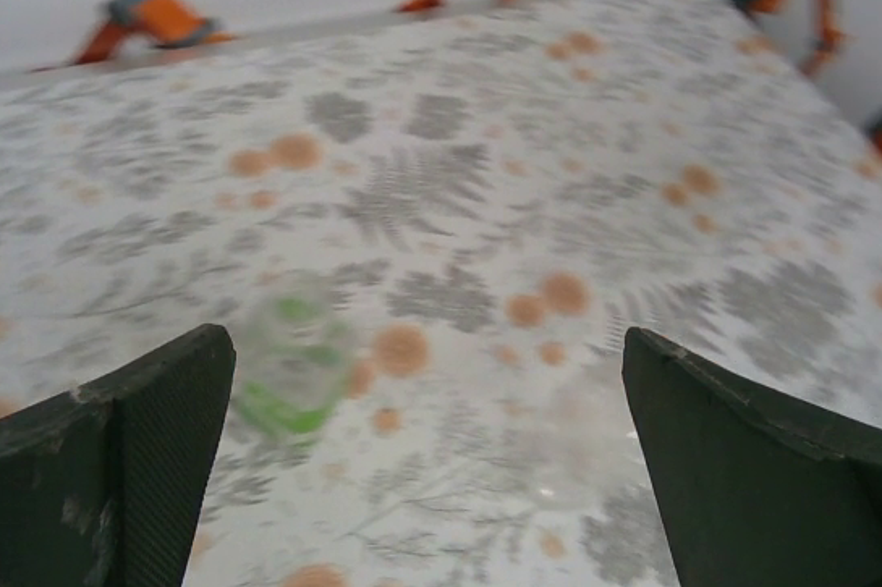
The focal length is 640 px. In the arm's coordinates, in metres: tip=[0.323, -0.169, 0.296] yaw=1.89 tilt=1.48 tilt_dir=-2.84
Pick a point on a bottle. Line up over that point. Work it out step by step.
Bottle: at (293, 346)
Going straight down, the gripper lands at: (333, 556)
Error right in the picture ~ -0.041 m
Error up in the picture ~ 0.131 m
Picture right, in the arm's axes = (cos(yaw), sin(yaw)) = (cos(1.89), sin(1.89)) = (-0.314, 0.949)
Picture up, in the arm's axes = (-sin(yaw), cos(yaw)) = (-0.949, -0.314)
Move = error right * picture right + error up * picture up = -0.041 * (-0.314, 0.949) + 0.131 * (-0.949, -0.314) = (-0.111, -0.080) m
Target = tip + move = (0.323, -0.169) + (-0.111, -0.080) = (0.212, -0.249) m
Length of the move = sqrt((-0.111)**2 + (-0.080)**2) = 0.137 m
Lined up before moving (within 0.02 m)? 0.137 >= 0.02, so no
